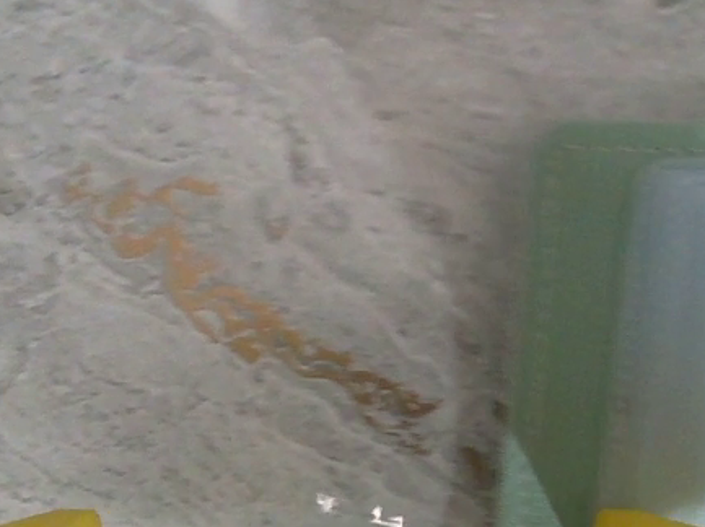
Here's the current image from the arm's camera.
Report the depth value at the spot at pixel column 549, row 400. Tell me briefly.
It's about 0.097 m away.
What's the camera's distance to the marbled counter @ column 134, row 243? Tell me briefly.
0.106 m from the camera.
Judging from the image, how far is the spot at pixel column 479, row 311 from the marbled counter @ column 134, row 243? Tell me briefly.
~0.058 m
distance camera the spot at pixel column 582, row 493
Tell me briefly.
Somewhere near 0.097 m.
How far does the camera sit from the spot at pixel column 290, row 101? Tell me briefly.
Roughly 0.099 m.
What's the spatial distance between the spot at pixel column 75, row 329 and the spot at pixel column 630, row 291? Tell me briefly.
I get 0.090 m.
